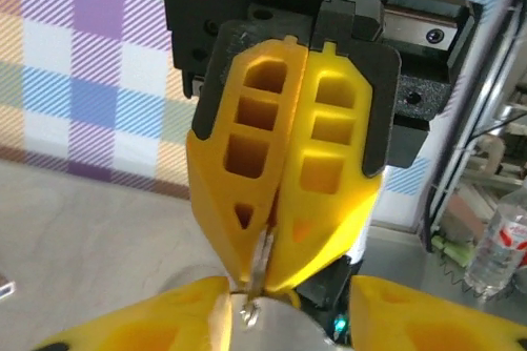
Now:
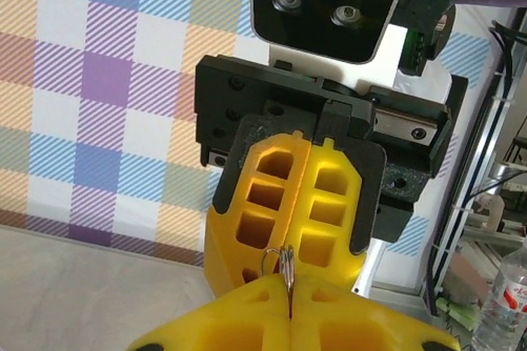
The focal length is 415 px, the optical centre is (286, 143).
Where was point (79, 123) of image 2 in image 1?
[73, 57]
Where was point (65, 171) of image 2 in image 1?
[61, 107]
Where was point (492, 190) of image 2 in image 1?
[496, 131]
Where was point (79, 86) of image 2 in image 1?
[71, 17]
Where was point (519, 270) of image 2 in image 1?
[516, 210]
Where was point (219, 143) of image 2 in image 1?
moved
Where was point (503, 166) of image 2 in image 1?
[508, 107]
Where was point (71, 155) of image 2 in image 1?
[66, 89]
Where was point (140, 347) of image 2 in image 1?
on the gripper
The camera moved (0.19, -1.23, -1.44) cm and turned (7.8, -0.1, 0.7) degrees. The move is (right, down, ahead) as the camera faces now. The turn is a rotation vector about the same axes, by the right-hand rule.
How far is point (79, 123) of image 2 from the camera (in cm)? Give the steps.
Same point in image 1: (73, 57)
Lens distortion: small
Corrected for the turn = (73, 57) rotated by (-7.8, 0.1, -0.7) degrees = (77, 117)
Shift in y = 117 - 123 = -6 px, too small to triangulate
Depth by eye: about 77.8 cm
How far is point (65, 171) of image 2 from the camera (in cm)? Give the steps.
Same point in image 1: (61, 107)
Lens distortion: small
Corrected for the turn = (61, 107) rotated by (-7.8, 0.1, -0.7) degrees = (62, 166)
Shift in y = 166 - 171 = -5 px, too small to triangulate
Depth by eye: about 80.6 cm
